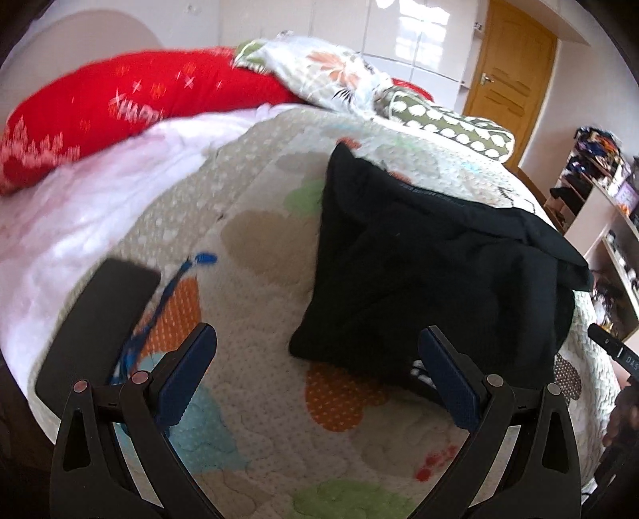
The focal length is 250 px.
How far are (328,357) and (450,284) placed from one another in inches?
4.52

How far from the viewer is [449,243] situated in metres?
0.22

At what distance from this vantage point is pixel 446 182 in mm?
370

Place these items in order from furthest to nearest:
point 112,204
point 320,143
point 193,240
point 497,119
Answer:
point 497,119 → point 320,143 → point 112,204 → point 193,240

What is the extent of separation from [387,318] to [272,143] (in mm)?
351

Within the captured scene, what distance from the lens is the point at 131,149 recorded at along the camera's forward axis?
390 mm

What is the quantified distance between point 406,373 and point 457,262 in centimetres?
12.0

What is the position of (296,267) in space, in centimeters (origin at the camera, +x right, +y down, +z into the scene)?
(-1.7, 0.5, 21.2)

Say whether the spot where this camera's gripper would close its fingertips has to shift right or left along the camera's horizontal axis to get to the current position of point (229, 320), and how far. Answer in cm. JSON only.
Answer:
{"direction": "left", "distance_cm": 6.4}

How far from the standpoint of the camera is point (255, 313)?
0.583 ft

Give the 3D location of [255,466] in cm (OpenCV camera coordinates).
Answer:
(-3.6, 12.1, 10.5)

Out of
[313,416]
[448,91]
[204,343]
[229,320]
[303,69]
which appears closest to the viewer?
[204,343]

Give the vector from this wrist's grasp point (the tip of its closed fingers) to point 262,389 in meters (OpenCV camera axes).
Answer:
(-0.034, 0.046, 0.008)

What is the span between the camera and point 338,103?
535mm

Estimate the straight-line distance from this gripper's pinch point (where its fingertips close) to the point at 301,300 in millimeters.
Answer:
62

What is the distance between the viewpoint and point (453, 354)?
79 millimetres

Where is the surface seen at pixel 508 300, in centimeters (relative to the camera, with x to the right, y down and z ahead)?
(17.5, 3.6, 17.3)

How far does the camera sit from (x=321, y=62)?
49.6 cm

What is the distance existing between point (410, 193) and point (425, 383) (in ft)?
0.66

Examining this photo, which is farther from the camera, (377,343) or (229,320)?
(229,320)

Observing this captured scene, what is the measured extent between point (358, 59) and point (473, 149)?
1.558 ft

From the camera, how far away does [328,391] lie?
0.14 meters

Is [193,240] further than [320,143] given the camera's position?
No

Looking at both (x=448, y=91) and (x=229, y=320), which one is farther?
(x=448, y=91)

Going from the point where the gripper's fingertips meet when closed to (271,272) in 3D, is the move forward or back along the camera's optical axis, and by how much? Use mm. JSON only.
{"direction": "forward", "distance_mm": 75}

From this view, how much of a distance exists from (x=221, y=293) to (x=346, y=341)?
10.4 centimetres

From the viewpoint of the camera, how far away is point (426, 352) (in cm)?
9.5
